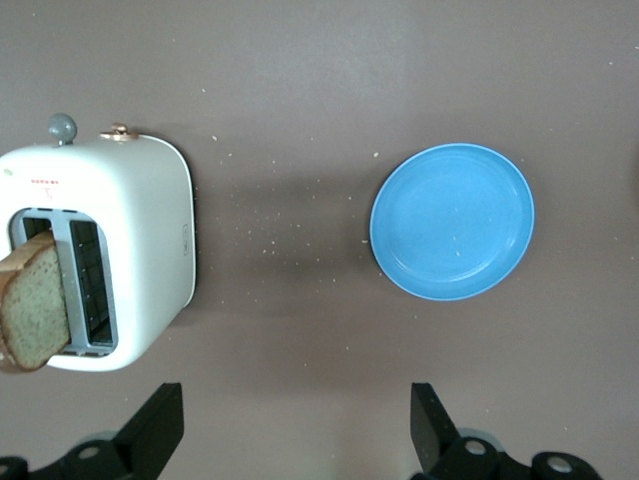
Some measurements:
Input: Laying a cloth over one half of the frame, right or left, which half leaves the toaster uncovered?
Output: Right
Input: To centre the toaster in the photo, should the toaster be slid right or left, as seen from the camera?
Output: Right
